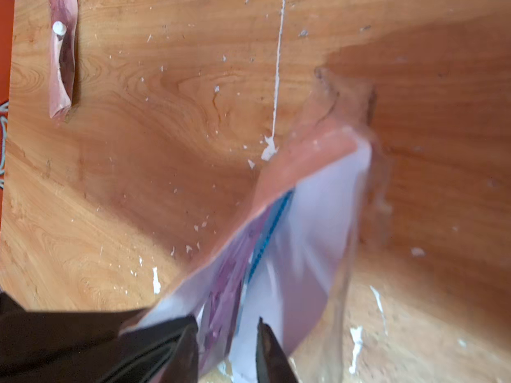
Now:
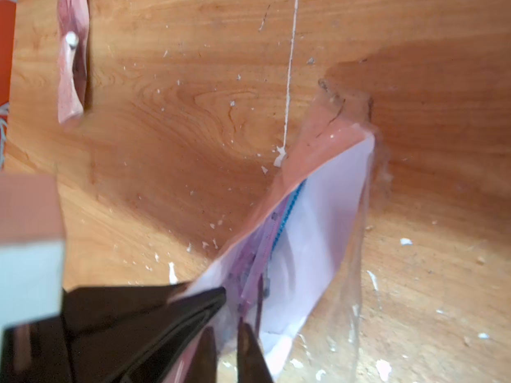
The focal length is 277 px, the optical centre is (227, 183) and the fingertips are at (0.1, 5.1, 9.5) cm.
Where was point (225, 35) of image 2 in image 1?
[209, 12]
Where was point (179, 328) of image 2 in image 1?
[132, 366]
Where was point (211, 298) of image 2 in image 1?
[176, 330]
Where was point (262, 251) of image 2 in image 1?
[238, 271]
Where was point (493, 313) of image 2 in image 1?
out of view
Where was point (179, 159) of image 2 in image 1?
[163, 153]
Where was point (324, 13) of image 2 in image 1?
out of view
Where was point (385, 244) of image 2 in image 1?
[392, 254]
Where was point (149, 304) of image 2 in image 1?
[95, 336]
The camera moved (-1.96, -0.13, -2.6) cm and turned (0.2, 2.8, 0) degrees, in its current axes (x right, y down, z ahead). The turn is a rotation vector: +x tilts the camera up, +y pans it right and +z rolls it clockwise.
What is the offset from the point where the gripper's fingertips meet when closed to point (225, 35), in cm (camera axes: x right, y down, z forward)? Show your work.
Same point in image 1: (209, 12)
Lens distortion: small
With the camera's turn undone = (209, 12) rotated by (-0.2, -2.8, 0) degrees = (195, 13)
Disparity in x = 195 - 225 = -30 px
Pixels from centre = 195 - 227 = -32 px
Depth = (focal length · move right - pixels from centre · move ahead) / disparity = (277 · (-1.96) - (-32) · (-2.6)) / (-30) = (-542.92 - 83.2) / (-30) = -626.12 / (-30) = 20.9 cm
Right of the camera ≈ -0.2 cm
Down from the camera ≈ -10.4 cm
Offset = (right, down, depth) - fingertips = (-0.2, -10.4, 20.9) - (0.1, 5.1, 9.5) = (-0.3, -15.5, 11.4) cm
Between the fingers? no
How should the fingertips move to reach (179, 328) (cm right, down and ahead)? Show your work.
Same point in image 1: (132, 366)
Lens distortion: small
With the camera's turn undone = (132, 366) rotated by (-0.2, -2.8, 0) degrees = (116, 371)
Disparity in x = 116 - 179 = -63 px
Pixels from centre = 116 - 227 = -111 px
Depth = (focal length · move right - pixels from centre · move ahead) / disparity = (277 · (-1.96) - (-111) · (-2.6)) / (-63) = (-542.92 - 288.6) / (-63) = -831.52 / (-63) = 13.2 cm
Right of the camera ≈ -2.3 cm
Down from the camera ≈ 6.5 cm
Offset = (right, down, depth) - fingertips = (-2.3, 6.5, 13.2) - (0.1, 5.1, 9.5) = (-2.4, 1.4, 3.7) cm
Between the fingers? no
